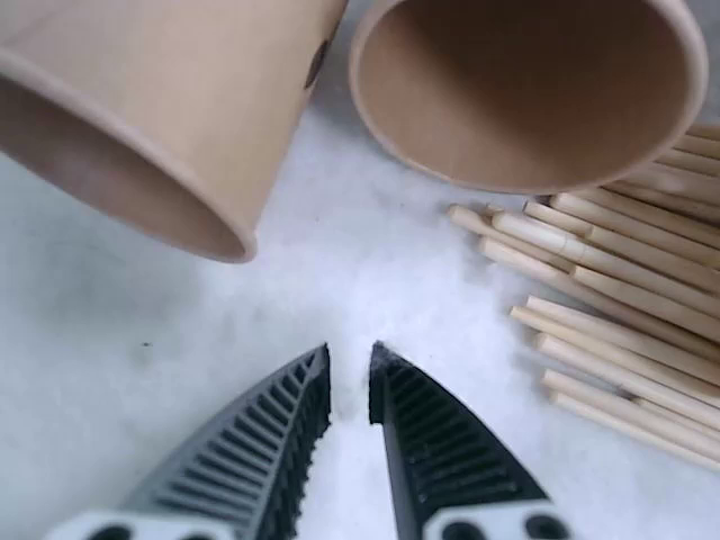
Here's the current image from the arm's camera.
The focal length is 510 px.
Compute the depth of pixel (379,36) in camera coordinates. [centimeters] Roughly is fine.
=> From the viewpoint of this photo, pixel (379,36) is 11 centimeters away.
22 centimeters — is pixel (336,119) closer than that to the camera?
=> Yes
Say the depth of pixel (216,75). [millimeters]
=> Measured from the camera, pixel (216,75) is 84 millimeters away.
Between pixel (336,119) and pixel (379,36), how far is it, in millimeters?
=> Going straight from pixel (379,36) to pixel (336,119) covers 38 millimeters.
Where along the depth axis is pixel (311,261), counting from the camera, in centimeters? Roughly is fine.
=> Pixel (311,261) has a depth from the camera of 14 centimeters.
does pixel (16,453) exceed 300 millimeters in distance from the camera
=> No
